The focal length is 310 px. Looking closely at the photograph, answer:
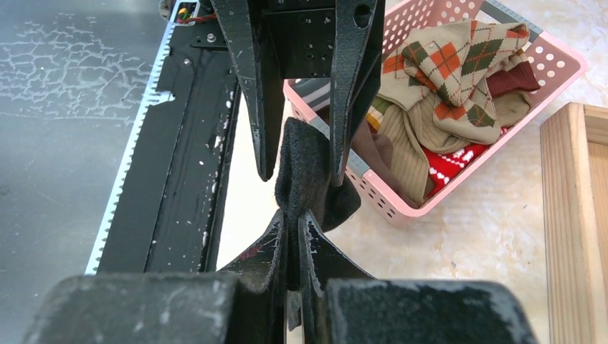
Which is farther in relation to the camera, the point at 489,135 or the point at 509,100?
the point at 509,100

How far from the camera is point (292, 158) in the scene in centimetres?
13.9

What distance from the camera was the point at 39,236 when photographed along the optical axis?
0.358 m

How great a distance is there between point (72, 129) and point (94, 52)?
13.7 cm

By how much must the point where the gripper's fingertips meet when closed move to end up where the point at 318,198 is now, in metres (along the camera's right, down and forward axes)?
(0.011, -0.008, 0.007)

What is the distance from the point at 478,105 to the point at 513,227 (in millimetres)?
148

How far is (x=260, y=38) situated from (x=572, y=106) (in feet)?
1.298

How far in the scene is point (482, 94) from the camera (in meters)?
0.373

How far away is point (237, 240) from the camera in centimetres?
35.8

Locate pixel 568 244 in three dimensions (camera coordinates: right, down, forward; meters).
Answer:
(0.273, 0.072, 0.315)

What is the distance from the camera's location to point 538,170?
38.5 cm

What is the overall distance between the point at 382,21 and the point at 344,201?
0.105 metres

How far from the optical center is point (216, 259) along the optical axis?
349mm

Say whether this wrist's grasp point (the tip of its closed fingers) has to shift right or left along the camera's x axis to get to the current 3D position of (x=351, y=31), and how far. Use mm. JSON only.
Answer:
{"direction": "right", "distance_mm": 25}

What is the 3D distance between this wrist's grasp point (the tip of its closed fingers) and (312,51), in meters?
0.101

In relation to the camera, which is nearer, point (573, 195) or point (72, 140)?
point (573, 195)

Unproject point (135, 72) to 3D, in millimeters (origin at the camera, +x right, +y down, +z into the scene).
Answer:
(-250, -151, 454)

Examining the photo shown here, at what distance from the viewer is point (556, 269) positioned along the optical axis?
323 mm

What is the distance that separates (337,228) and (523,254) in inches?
8.26

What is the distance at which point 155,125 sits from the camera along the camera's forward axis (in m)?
0.416

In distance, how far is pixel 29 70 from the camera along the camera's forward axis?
18.04 inches

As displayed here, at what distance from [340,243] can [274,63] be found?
23.4 centimetres

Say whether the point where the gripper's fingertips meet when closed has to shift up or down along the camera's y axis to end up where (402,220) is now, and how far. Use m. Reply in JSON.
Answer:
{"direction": "down", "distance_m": 0.028}

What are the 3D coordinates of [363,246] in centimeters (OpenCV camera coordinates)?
(6.7, 8.2, 35.2)
